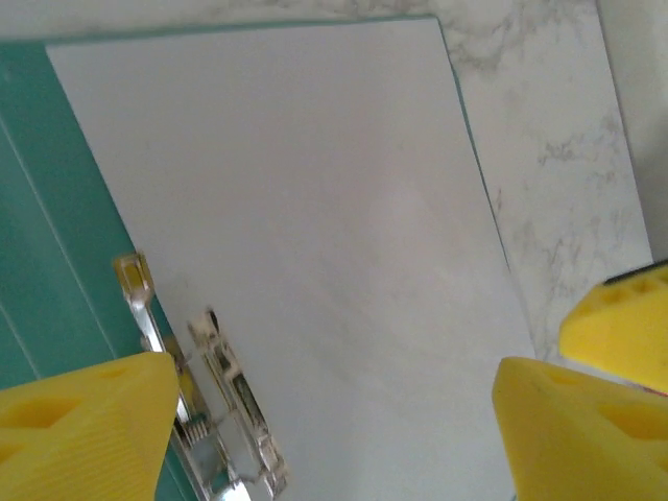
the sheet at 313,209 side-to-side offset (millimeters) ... 11 to the left
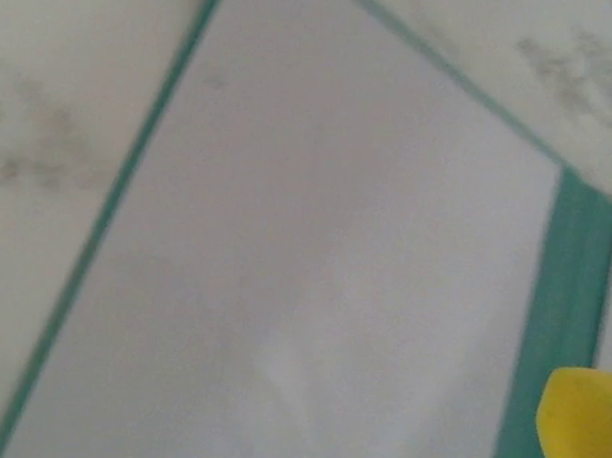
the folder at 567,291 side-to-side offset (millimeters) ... 171 to the right
